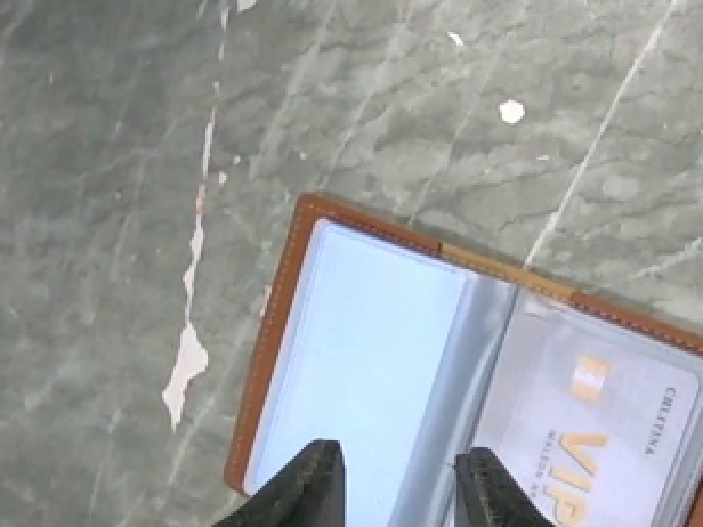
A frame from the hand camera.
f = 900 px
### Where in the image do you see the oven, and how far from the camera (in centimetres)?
not found

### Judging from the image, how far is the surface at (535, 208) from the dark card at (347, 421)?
can't see any dark card

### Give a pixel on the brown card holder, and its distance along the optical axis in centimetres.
(373, 350), 26.7 cm

